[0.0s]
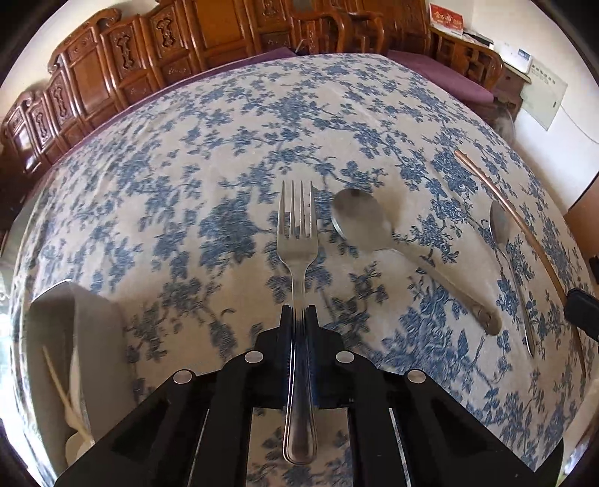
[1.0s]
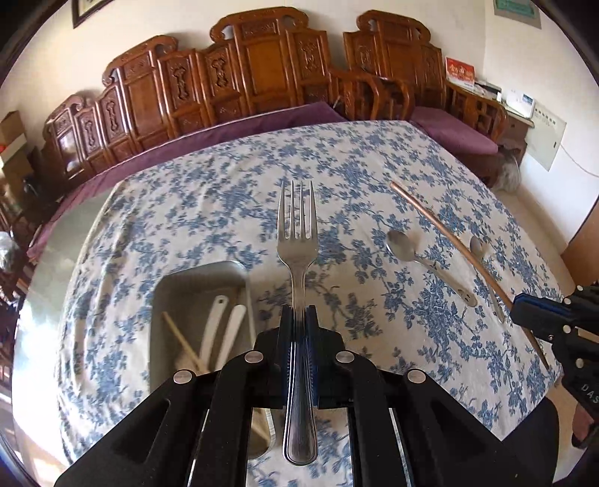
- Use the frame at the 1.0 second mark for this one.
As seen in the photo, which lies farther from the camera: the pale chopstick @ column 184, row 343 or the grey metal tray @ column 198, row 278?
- The grey metal tray.
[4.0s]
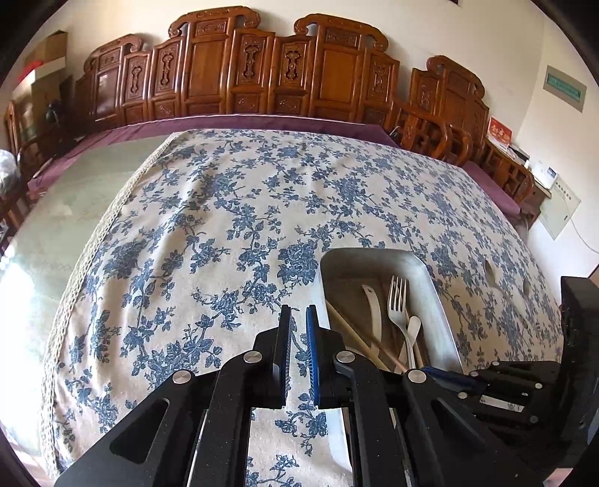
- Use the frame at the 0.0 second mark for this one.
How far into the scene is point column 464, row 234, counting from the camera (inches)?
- 6.2 in.
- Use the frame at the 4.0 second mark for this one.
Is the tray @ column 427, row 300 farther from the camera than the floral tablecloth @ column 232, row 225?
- No.
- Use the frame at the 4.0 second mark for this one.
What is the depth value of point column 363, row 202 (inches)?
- 14.8 in.
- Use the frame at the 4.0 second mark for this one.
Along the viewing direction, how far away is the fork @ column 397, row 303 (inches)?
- 9.0 in.
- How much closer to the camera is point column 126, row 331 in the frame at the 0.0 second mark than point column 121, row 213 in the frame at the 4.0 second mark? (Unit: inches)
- 6.0 in.
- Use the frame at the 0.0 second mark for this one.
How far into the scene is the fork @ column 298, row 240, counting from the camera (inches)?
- 6.2 in.
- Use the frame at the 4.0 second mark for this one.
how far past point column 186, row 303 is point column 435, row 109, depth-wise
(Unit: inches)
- 32.0 in.
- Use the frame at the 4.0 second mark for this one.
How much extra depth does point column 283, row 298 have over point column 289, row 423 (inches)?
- 3.3 in.
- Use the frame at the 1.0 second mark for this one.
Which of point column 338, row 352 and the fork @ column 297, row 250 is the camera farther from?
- The fork @ column 297, row 250.
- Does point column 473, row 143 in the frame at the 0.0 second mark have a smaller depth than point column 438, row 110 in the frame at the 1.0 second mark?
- Yes.
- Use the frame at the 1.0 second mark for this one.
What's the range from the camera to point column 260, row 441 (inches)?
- 6.9 in.
